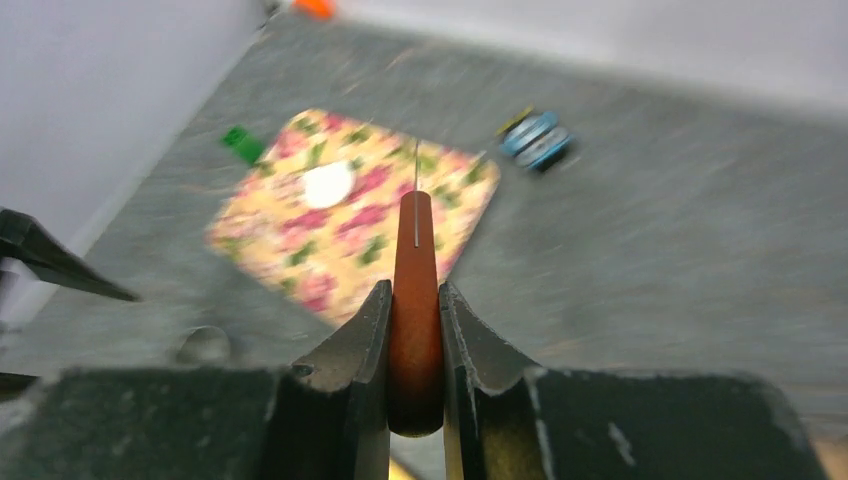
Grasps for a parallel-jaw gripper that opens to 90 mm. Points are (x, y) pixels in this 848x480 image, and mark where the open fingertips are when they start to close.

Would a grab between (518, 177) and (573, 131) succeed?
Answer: Yes

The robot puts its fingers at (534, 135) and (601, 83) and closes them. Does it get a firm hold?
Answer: No

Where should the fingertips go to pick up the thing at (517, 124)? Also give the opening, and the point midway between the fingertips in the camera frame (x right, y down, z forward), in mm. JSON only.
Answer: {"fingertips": [[503, 164], [564, 123]], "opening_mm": 75, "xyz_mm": [114, -100, 441]}

